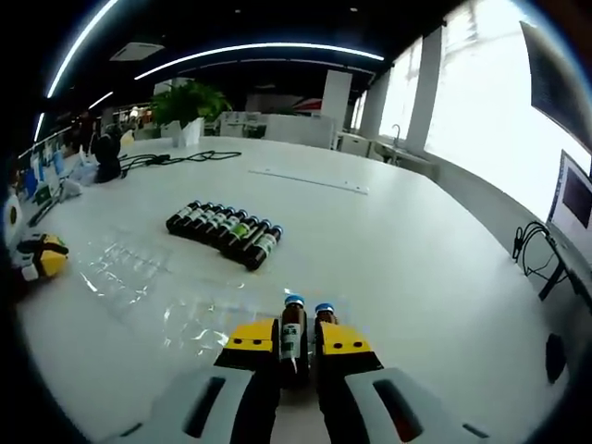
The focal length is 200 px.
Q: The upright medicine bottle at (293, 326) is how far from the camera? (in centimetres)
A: 10.8 cm
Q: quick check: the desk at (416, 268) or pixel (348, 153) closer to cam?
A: The desk at (416, 268)
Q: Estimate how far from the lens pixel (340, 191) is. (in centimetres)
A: 42.7 cm
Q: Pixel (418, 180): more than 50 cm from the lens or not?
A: Yes
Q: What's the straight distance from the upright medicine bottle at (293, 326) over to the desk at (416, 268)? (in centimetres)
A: 20.1 cm
